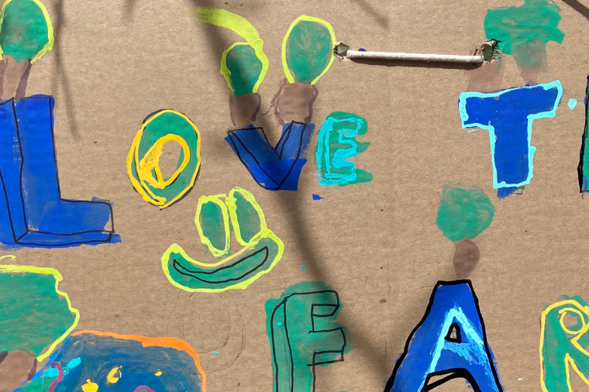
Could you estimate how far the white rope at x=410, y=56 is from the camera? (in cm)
approx. 61 centimeters
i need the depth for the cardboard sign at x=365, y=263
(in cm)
approx. 62 centimeters
